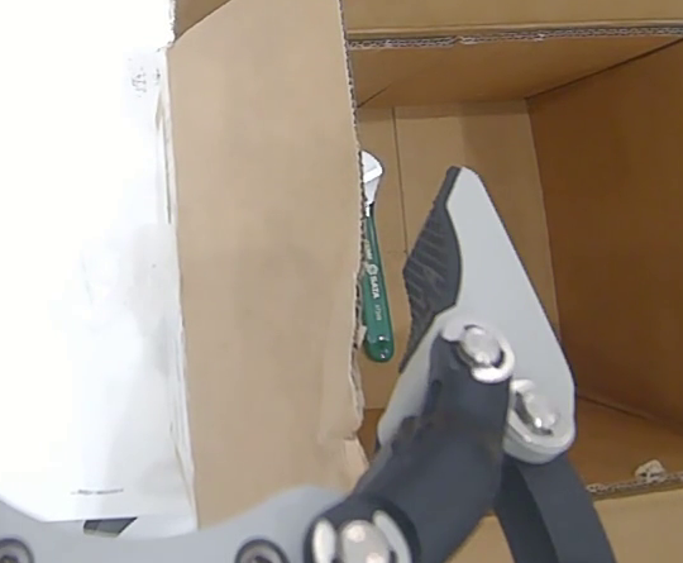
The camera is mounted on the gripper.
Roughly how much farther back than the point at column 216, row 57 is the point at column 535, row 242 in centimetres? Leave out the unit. 27.8
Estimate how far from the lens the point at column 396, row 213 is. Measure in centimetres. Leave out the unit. 49.3
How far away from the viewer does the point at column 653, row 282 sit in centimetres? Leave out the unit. 45.2
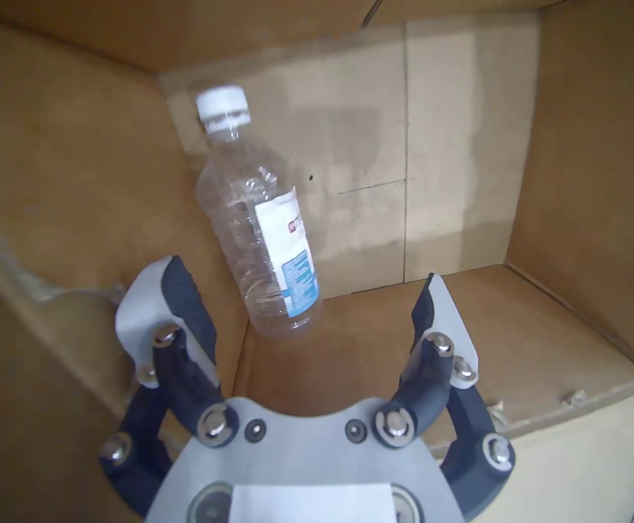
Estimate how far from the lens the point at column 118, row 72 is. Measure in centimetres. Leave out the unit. 13.0
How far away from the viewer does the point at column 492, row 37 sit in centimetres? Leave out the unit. 15.8
